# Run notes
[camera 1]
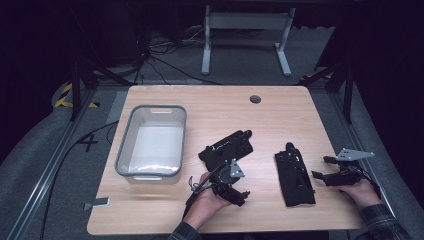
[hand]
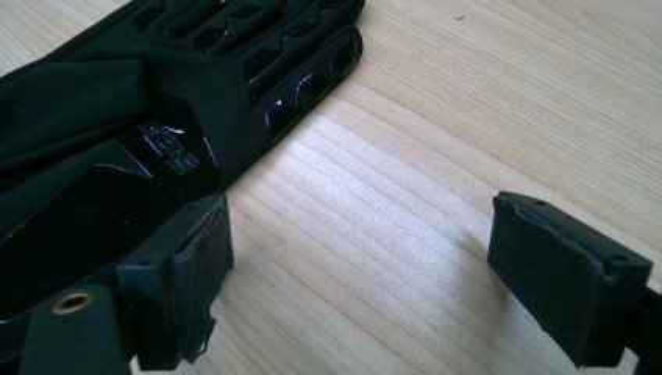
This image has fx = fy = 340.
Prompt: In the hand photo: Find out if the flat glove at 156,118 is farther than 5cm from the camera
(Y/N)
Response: Y.

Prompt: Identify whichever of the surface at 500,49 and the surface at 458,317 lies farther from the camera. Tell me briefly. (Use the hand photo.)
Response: I think the surface at 500,49.

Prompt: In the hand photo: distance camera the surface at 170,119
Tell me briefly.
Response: I'd say 11.5cm.

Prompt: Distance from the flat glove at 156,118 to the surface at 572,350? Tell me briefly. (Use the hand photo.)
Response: About 12.8cm.

